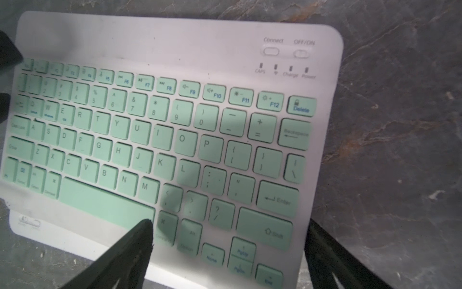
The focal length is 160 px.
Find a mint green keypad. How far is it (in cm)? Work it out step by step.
Pixel: (220, 216)
Edges: (219, 227), (224, 201)
Apparent size = sqrt((224 - 219)**2 + (227 - 201)**2) = 26 px
Actual size ~ 1.6 cm
Distance from the camera = focal length * actual size / apparent size = 160 * 1.6 / 26 = 9.8 cm
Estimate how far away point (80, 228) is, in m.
0.123
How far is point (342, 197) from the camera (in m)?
0.114
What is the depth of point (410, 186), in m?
0.100
